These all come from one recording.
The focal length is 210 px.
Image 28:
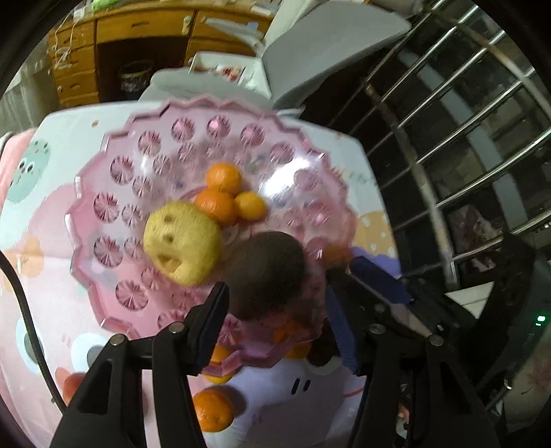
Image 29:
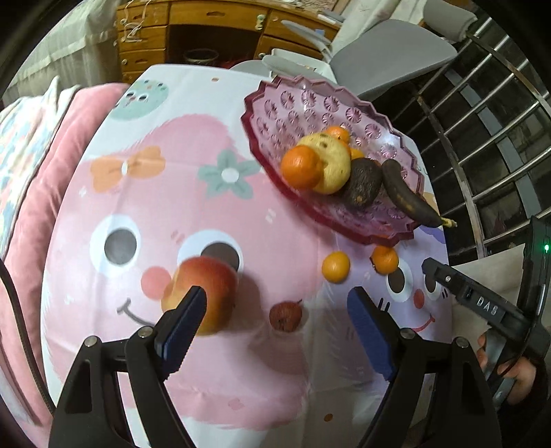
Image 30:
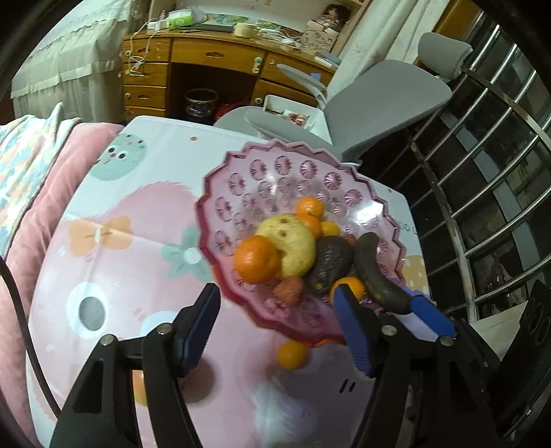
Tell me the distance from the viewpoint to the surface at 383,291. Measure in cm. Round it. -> 20
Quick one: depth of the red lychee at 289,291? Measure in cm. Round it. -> 20
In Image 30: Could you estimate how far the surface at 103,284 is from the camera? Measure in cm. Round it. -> 19
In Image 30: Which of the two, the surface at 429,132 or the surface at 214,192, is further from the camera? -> surface at 429,132
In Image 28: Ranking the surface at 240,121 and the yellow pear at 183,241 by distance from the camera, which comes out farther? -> surface at 240,121
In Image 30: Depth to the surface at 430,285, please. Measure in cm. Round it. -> 44
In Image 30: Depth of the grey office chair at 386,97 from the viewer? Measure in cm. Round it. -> 46
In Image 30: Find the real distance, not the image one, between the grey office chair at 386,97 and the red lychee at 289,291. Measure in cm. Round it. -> 61
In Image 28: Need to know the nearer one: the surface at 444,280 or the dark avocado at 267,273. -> dark avocado at 267,273
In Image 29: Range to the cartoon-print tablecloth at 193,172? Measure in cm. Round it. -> 23
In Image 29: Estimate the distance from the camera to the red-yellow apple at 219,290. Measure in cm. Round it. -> 14
